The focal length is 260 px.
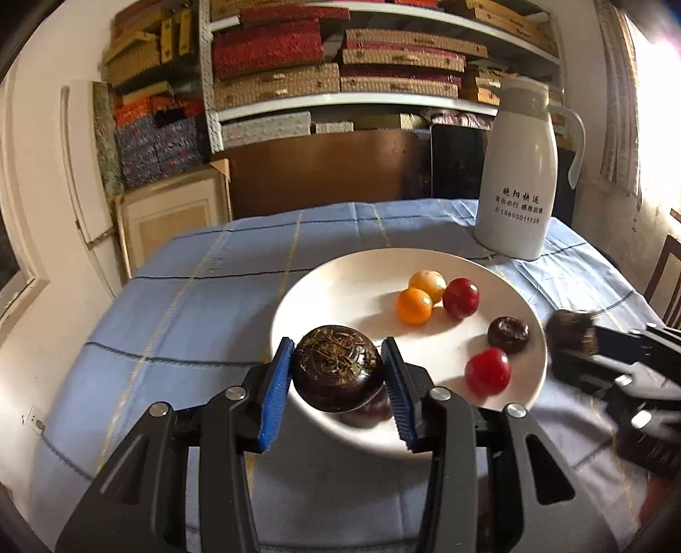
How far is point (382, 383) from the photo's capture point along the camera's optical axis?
0.348 ft

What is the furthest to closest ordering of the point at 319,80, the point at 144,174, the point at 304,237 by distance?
1. the point at 144,174
2. the point at 319,80
3. the point at 304,237

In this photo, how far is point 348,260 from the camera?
0.31 metres

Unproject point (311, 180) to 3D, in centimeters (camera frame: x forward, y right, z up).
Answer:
(103.5, -10.4, 41.5)

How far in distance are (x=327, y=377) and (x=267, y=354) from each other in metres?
0.16

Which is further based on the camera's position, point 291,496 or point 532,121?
point 532,121

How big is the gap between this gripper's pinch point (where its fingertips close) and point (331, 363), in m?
0.03

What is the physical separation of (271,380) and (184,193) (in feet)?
3.77

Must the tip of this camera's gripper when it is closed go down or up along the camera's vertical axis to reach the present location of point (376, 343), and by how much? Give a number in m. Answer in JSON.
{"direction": "down", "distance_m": 0.023}

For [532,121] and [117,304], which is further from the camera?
[117,304]

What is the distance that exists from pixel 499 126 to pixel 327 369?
420 millimetres

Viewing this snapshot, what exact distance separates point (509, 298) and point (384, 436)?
0.20 m

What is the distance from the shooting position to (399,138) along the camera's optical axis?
97.5cm

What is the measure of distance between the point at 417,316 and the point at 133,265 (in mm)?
1362

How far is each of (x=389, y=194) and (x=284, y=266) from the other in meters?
0.85

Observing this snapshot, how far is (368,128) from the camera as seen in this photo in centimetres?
102.2

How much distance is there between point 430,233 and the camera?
436 millimetres

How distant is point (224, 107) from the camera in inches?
33.25

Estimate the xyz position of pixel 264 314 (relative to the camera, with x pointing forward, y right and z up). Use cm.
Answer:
(29.2, -8.3, -3.9)

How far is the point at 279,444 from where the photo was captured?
0.17 meters

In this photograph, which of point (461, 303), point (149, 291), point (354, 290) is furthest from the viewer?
point (149, 291)

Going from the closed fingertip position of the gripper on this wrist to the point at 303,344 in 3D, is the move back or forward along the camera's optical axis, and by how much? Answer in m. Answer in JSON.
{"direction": "back", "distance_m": 0.019}

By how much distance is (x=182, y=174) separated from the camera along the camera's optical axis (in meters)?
0.96

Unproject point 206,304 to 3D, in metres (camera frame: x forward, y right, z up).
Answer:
(0.312, -0.170, -0.032)

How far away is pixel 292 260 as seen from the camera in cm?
39.0

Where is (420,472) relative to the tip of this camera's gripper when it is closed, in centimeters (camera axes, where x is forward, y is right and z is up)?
(0.8, 5.8, -9.9)
